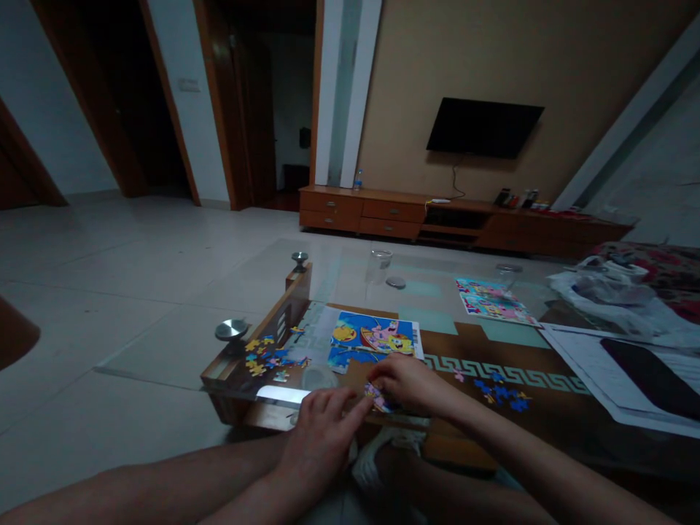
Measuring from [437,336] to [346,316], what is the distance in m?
0.420

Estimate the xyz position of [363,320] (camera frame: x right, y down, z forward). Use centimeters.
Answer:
(2.7, 15.5, 46.2)

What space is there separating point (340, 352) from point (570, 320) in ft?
2.110

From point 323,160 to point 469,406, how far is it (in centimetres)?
204.9

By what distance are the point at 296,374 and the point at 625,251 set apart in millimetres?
1363

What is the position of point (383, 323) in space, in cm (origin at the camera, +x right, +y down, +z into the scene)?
(6.8, 16.3, 46.2)

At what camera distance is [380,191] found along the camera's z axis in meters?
1.896

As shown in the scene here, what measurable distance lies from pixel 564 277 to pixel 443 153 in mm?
1585

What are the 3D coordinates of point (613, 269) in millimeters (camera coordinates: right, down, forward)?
(666, 24, 571)

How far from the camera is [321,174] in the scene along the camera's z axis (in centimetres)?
184.4

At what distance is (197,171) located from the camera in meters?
2.200

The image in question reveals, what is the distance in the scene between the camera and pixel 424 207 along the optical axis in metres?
1.628

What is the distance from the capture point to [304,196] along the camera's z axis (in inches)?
66.25

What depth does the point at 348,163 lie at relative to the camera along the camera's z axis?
5.897ft

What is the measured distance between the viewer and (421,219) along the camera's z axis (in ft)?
5.549

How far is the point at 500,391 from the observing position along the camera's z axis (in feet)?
1.152

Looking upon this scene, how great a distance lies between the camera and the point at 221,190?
89.40 inches
